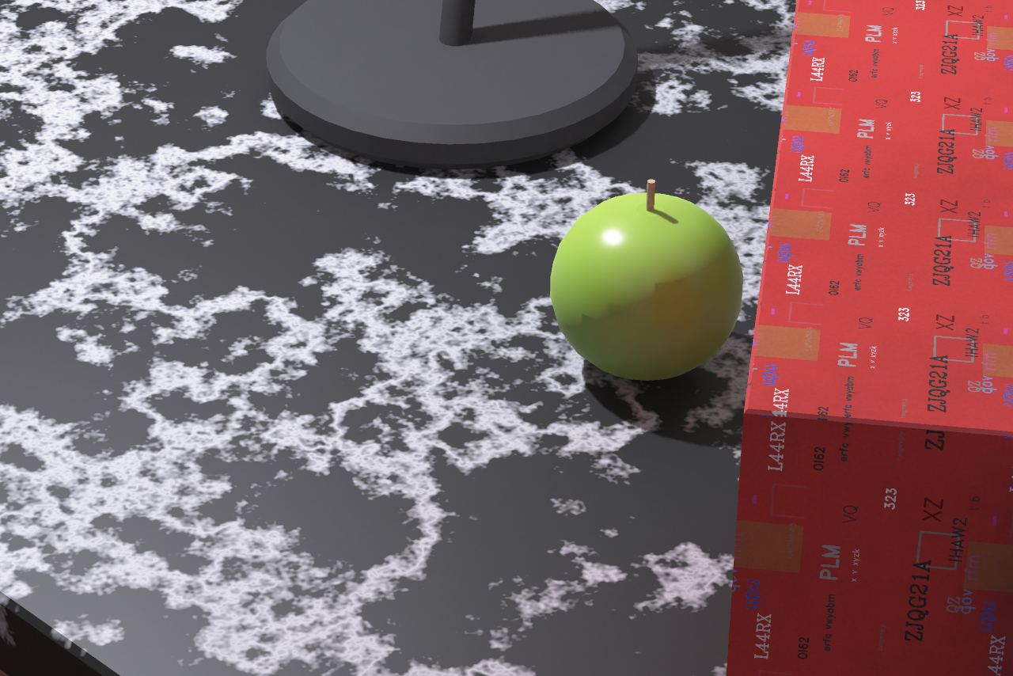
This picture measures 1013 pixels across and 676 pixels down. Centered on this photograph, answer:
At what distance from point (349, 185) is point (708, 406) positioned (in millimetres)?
180

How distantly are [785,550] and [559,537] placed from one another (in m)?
0.23

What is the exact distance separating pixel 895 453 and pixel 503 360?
333 mm

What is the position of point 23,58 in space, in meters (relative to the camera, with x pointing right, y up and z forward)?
(-0.181, 0.104, 1.162)

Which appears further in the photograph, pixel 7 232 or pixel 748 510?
pixel 7 232

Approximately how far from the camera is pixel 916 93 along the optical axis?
794mm

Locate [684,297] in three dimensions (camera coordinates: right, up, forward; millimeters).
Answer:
(54, 12, 951)

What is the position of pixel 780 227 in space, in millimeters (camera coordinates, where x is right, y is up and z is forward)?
(65, 26, 737)

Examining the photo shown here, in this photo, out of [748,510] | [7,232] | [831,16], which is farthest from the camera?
[7,232]

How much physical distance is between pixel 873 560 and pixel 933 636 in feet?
0.08

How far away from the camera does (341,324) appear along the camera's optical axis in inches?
39.77

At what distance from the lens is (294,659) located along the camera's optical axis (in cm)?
86.5

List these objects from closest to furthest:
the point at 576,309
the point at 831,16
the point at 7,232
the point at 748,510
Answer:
the point at 748,510 < the point at 831,16 < the point at 576,309 < the point at 7,232

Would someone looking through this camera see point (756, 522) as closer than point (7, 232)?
Yes

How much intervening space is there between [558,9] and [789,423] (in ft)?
1.68

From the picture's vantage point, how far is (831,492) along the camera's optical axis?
2.231 ft

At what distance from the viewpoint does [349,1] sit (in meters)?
1.17

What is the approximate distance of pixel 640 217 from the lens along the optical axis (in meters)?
0.96

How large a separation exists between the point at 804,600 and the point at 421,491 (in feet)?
0.83

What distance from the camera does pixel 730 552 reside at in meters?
0.91

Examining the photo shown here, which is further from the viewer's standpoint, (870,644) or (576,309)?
(576,309)

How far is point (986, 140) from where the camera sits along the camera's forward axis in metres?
0.77

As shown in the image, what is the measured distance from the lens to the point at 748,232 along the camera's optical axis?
41.85 inches
